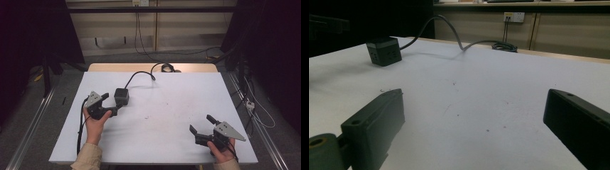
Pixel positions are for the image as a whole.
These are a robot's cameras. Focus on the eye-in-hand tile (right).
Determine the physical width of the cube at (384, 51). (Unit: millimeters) 75
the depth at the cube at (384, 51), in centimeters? 35.6
